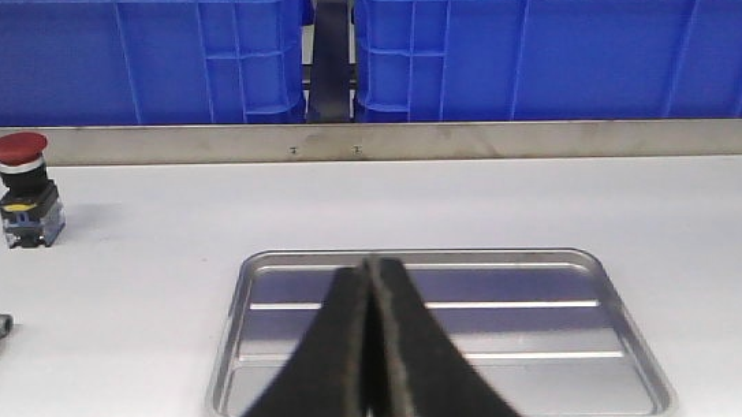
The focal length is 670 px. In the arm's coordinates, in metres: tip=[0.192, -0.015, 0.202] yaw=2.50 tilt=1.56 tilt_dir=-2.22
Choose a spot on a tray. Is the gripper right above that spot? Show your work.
Tray: pixel (540, 319)
Spot straight below the gripper: below the image
Gap right in the image ≈ 0.105 m
Gap up in the image ≈ 0.242 m
Image right, in the arm's axes = (cos(yaw), sin(yaw)) = (cos(2.50), sin(2.50)) = (-0.801, 0.598)
Image up, in the arm's axes = (-sin(yaw), cos(yaw)) = (-0.598, -0.801)
Move = gap right * image right + gap up * image up = 0.105 * (-0.801, 0.598) + 0.242 * (-0.598, -0.801) = (-0.229, -0.131) m
Goal = tip + move = (0.192, -0.015) + (-0.229, -0.131) = (-0.037, -0.146) m
Distance to move = sqrt((-0.229)^2 + (-0.131)^2) = 0.264 m
Lined up (within 0.02 m)? 0.264 >= 0.02, so no
